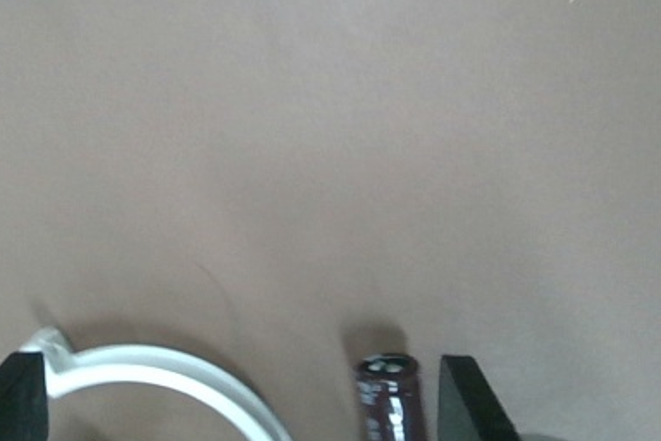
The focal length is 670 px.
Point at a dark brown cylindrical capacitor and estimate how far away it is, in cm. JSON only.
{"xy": [388, 379], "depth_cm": 29.5}
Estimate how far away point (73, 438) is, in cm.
33.7
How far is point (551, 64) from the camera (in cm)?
30.0
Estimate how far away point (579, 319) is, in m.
0.307
